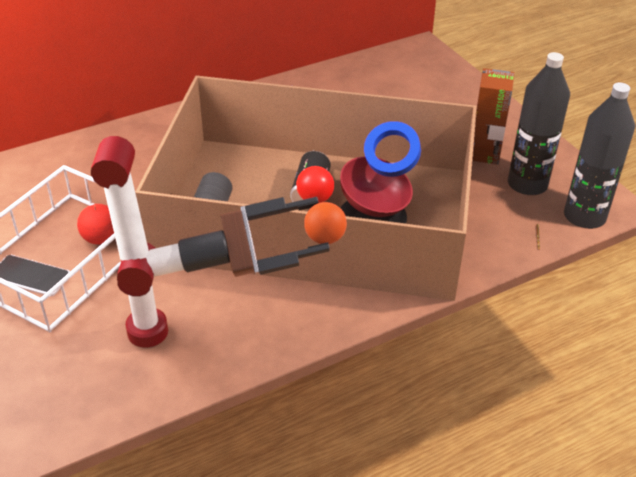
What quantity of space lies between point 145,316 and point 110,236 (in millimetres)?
268

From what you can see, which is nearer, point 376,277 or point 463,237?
point 463,237

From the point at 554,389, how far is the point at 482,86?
88.3 cm

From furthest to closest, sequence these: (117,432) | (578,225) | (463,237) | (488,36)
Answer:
(488,36) > (578,225) > (463,237) > (117,432)

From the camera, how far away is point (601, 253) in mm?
2672

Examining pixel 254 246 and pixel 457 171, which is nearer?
pixel 254 246

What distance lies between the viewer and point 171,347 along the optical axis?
1563mm

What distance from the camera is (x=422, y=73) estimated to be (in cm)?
223.1

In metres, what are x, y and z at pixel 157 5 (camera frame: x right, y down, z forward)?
(-0.352, -0.513, 1.944)

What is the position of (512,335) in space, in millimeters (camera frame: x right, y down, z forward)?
(533, 267, 2425)

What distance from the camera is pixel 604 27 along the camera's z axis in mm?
3680

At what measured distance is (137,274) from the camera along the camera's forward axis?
135.2 cm

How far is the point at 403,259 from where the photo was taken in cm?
160.4

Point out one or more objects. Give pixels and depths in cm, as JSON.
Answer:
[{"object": "phone", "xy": [31, 274], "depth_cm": 168.0}]

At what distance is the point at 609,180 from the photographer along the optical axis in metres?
1.719

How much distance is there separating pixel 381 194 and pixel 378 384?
65.5 cm

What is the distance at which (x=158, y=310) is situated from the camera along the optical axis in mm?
1579

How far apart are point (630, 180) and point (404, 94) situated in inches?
44.90
